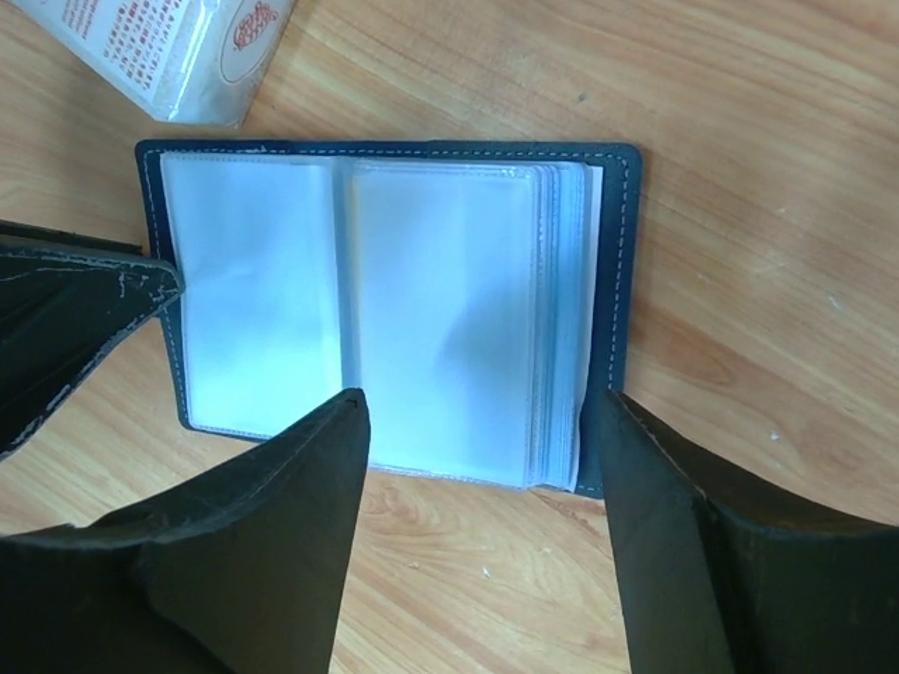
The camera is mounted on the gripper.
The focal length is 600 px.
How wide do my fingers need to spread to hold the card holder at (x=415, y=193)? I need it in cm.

Roughly 9.8 centimetres.

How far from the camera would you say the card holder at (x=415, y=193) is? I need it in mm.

Roughly 165 millimetres.

